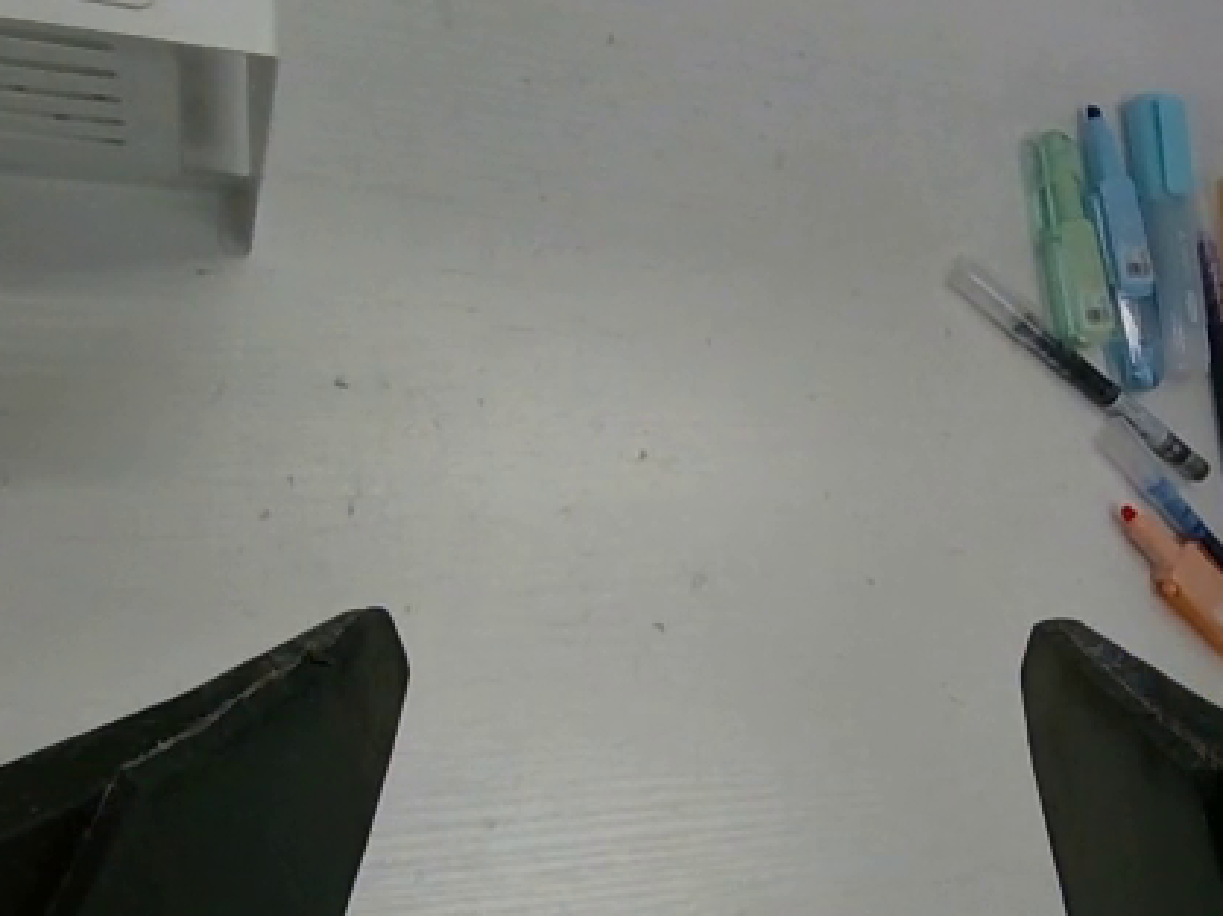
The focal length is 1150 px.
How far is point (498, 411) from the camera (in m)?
0.353
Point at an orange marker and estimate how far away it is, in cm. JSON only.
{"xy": [1189, 577], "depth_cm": 46.1}
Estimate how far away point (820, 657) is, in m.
0.397
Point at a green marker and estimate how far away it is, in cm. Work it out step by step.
Pixel: (1072, 267)
Opposite edges: (1047, 132), (1085, 343)
Apparent span = sqrt((1085 - 1047)^2 + (343 - 132)^2) = 214 px
Actual span: about 8.4 cm
Depth = focal length * actual span / apparent span = 1150 * 8.4 / 214 = 45.1 cm
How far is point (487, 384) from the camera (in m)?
0.352
